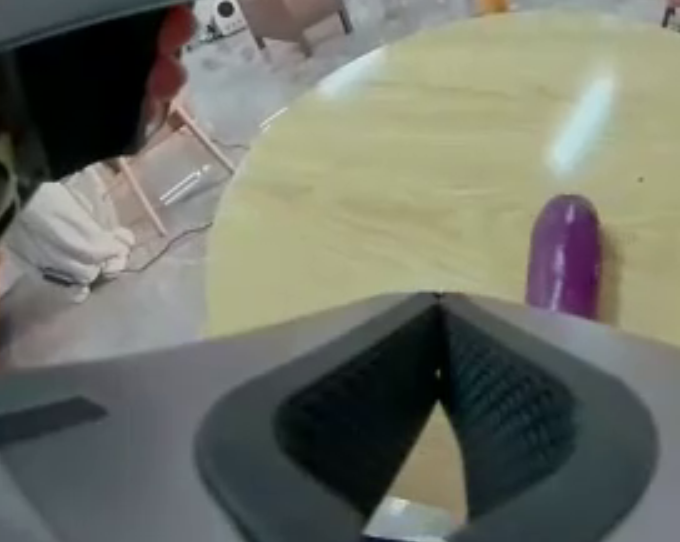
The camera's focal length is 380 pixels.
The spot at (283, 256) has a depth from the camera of 35.5cm.
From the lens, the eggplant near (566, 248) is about 21.3cm away.
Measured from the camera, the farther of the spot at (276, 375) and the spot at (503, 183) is the spot at (503, 183).
